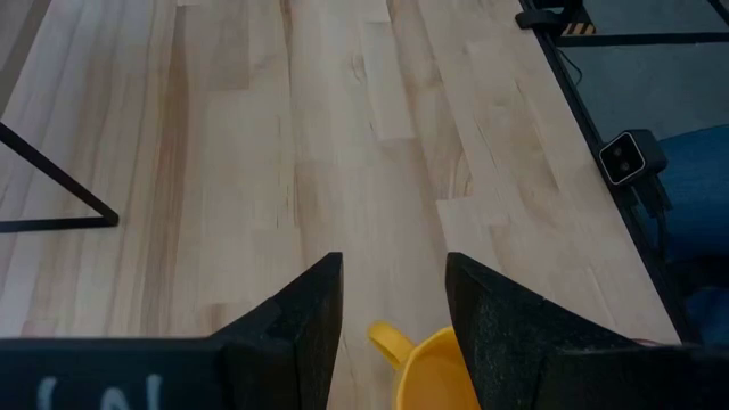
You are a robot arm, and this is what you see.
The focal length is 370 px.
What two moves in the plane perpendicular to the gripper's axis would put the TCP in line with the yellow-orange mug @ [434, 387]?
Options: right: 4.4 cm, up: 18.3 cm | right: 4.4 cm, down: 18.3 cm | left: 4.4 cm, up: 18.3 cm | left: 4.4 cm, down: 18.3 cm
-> right: 4.4 cm, down: 18.3 cm
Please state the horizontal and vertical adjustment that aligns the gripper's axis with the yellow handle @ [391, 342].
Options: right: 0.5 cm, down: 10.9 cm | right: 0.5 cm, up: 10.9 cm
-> right: 0.5 cm, down: 10.9 cm
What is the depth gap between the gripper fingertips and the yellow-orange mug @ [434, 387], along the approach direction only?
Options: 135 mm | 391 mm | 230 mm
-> 135 mm
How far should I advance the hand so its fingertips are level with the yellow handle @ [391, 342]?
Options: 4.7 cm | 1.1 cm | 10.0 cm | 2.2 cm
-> 10.0 cm
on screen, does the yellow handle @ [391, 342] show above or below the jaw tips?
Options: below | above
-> below
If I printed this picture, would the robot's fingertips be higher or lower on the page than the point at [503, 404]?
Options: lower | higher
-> higher
